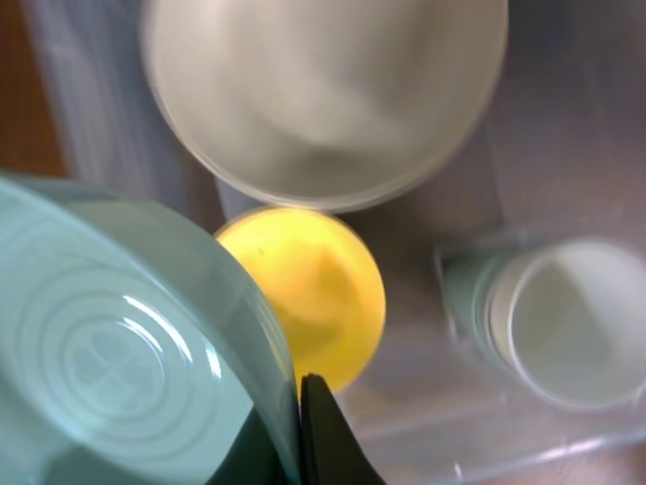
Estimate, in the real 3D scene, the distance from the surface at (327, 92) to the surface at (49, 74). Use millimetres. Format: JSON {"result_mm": 211}
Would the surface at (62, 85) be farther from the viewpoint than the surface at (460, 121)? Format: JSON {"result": true}
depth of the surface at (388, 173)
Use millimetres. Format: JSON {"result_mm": 284}
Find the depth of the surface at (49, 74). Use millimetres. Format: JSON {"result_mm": 318}
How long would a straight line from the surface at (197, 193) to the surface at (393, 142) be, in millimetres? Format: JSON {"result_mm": 149}
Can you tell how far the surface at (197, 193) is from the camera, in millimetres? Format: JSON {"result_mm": 327}
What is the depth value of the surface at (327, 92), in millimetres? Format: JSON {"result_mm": 310}
